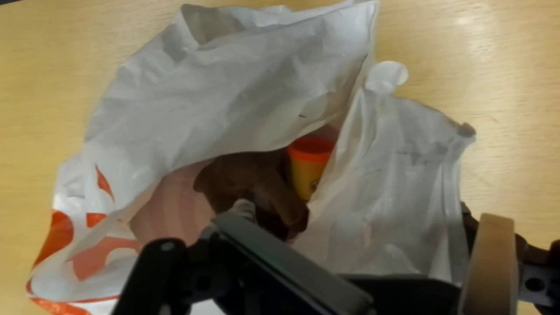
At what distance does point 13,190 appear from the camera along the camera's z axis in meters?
0.47

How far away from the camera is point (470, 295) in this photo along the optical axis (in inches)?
3.03

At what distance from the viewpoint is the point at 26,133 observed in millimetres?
429

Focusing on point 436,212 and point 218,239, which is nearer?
point 218,239

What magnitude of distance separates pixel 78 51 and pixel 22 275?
1.281 feet

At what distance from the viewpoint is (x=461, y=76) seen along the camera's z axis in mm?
298

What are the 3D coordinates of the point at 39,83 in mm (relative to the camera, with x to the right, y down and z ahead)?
(-303, -95, 402)

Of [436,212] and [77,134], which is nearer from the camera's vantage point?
[436,212]

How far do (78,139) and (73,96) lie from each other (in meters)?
0.06

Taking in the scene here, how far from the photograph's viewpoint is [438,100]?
0.31m

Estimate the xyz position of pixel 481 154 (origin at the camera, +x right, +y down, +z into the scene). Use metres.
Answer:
(0.195, -0.005, 0.314)

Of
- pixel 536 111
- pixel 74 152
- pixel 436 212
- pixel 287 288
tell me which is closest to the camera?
pixel 287 288

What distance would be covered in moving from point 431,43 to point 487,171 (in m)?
0.14

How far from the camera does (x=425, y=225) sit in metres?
0.14

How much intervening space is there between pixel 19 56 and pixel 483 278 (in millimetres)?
513

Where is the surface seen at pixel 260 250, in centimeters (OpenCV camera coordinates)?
(-0.6, 2.7, 9.6)

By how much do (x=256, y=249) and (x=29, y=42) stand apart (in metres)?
0.45

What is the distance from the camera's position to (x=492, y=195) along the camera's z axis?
12.72 inches

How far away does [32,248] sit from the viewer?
1.622 feet

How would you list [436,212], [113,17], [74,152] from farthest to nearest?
[74,152], [113,17], [436,212]

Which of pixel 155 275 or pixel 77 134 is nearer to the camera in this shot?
pixel 155 275

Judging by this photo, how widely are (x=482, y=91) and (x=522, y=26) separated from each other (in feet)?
0.20

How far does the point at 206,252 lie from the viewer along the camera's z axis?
4.29 inches
